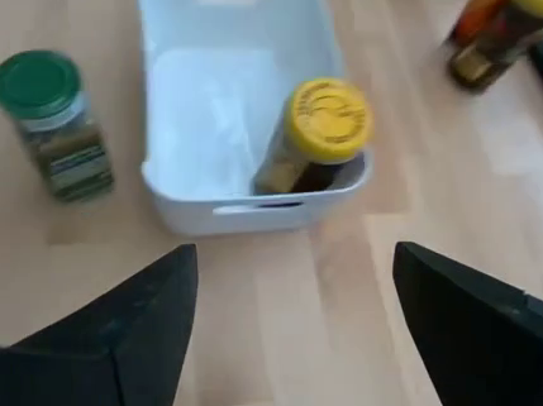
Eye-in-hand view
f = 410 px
Suppose the camera were aimed squarely at the green-lidded jar seen at (52,122). Which way, left or right, should it pan to center the yellow-lidded jar seen at (319,132)?
Options: left | right
right
Put a dot at the midpoint of the yellow-lidded jar seen at (319,132) and the green-lidded jar seen at (52,122): is the yellow-lidded jar seen at (319,132) to the dot's right or left?
Options: right | left
right
